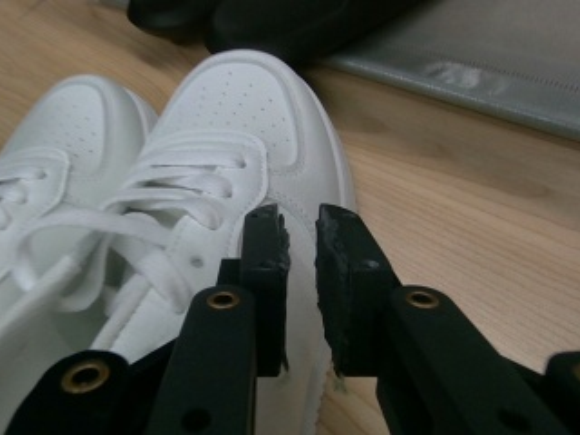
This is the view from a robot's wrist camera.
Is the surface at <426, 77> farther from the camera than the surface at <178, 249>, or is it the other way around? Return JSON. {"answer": "surface at <426, 77>"}
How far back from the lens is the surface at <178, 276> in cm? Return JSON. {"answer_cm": 9.1}
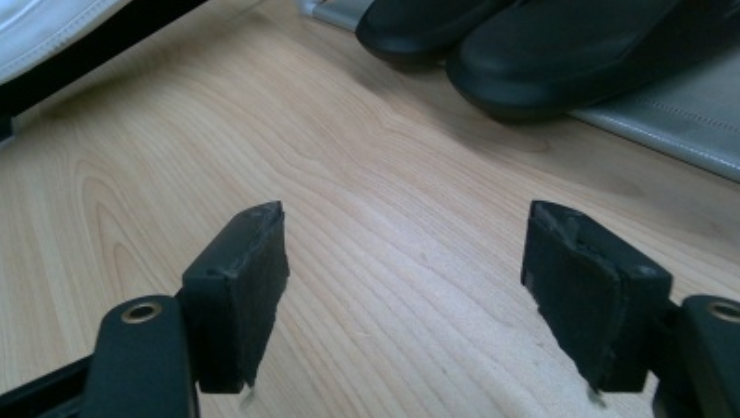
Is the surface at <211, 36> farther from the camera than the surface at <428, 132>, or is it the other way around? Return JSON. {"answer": "surface at <211, 36>"}
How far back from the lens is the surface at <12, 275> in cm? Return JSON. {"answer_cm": 27.0}
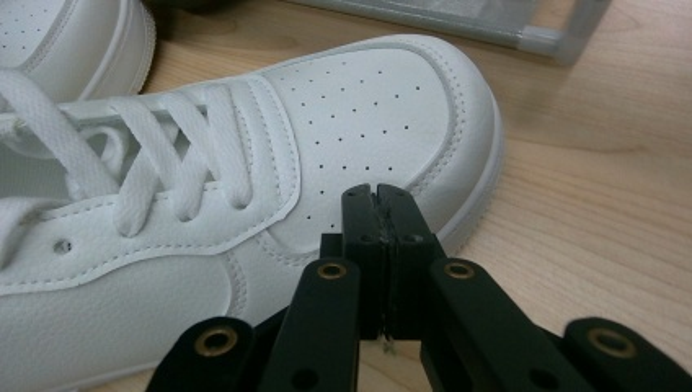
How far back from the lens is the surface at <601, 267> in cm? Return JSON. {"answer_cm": 13.5}
